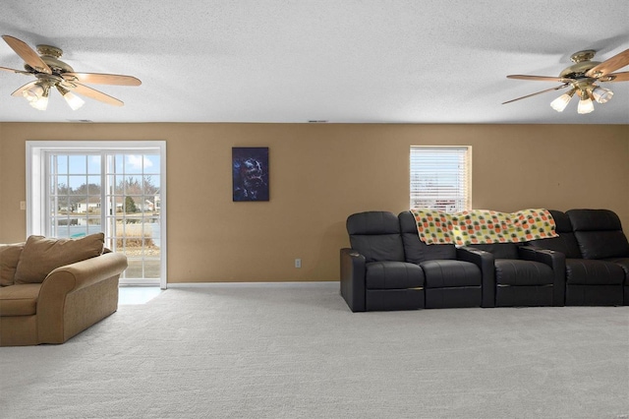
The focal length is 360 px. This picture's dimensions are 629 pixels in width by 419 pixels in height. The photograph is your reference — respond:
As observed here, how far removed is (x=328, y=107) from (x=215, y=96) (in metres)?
1.32

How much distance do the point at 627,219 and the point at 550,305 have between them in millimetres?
2497

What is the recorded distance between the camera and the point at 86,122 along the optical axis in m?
5.04

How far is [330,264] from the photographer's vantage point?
17.1 feet

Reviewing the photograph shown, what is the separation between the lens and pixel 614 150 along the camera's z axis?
17.5 ft

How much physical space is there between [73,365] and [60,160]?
367 centimetres

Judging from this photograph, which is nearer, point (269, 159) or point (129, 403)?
point (129, 403)

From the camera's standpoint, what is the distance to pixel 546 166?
530 centimetres

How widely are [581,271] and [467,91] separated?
8.22 ft

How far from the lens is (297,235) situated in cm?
519

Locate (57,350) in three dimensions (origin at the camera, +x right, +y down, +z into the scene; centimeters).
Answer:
(-215, 118, 298)

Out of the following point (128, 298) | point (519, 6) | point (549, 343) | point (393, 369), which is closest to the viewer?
point (519, 6)

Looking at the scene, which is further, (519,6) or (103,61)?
(103,61)

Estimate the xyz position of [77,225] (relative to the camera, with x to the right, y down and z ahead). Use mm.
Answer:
(-3472, 237, 5223)

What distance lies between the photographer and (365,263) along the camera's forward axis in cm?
407

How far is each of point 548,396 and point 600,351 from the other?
109cm

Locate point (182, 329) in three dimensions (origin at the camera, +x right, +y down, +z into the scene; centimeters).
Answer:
(-128, 116, 345)

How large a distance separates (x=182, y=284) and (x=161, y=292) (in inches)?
11.4

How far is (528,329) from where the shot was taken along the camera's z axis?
3.37m

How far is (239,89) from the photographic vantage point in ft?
11.9

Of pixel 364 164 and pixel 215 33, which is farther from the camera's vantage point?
pixel 364 164

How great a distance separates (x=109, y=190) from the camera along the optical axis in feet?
17.2

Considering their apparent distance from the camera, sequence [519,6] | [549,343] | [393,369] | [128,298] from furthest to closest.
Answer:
[128,298]
[549,343]
[393,369]
[519,6]
